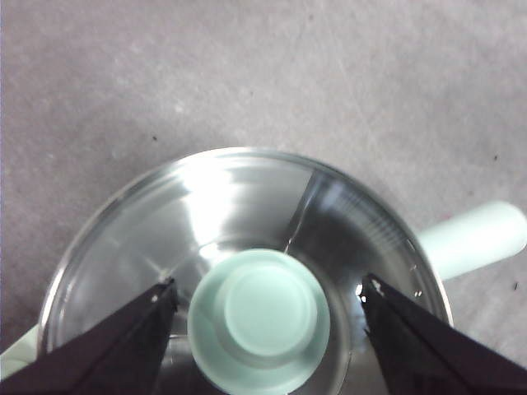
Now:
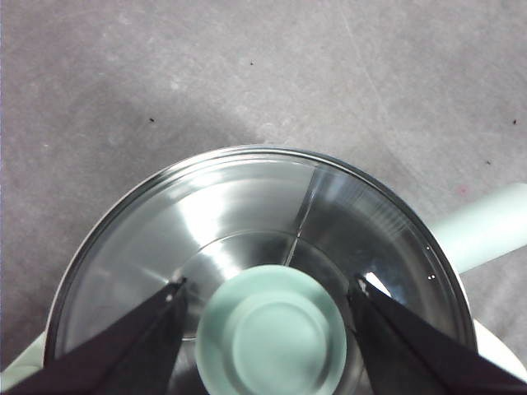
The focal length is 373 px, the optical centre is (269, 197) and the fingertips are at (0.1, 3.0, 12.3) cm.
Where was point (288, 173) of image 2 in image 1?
[286, 177]
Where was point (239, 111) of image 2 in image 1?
[238, 134]
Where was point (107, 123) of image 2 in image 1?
[112, 139]
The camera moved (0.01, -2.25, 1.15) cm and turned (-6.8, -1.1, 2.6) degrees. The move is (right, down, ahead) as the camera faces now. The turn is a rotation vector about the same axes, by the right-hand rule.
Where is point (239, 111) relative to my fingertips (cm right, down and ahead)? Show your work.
Same point in image 1: (238, 134)
Lens distortion: small
With the camera's turn undone = (238, 134) rotated by (6.8, 1.1, -2.6) degrees = (241, 89)
Disparity in y = 89 - 111 = -22 px
Pixels from centre = 89 - 197 = -108 px
Depth = (focal length · move down - pixels from centre · move ahead) / disparity = (373 · (-2.25) - (-108) · 1.15) / (-22) = (-839.25 - (-124.2)) / (-22) = -715.05 / (-22) = 32.5 cm
Right of the camera = (x - centre x) · depth / focal length = (239 - 269) · 32.5 / 373 = -2.6 cm
Down from the camera = (y - centre y) · depth / focal length = (111 - 197) · 32.5 / 373 = -7.5 cm
From the fingertips = (right, down, depth) - fingertips = (-2.6, -7.5, 32.5) - (0.1, 3.0, 12.3) = (-2.7, -10.5, 20.2) cm
Between the fingers? no
